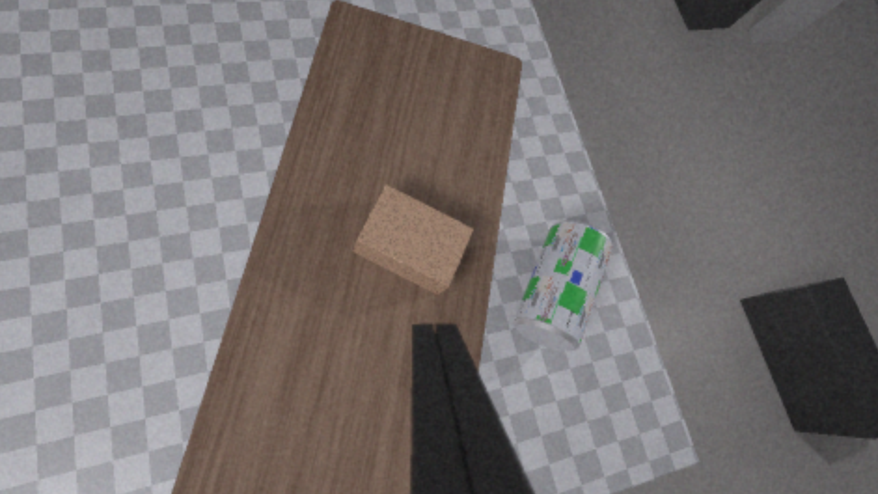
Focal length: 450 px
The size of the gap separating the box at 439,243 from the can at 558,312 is 76 mm.
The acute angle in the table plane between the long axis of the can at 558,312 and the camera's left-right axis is 65 deg.
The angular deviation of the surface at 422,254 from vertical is 90 deg.
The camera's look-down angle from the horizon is 67 deg.
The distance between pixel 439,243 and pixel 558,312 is 129 mm.
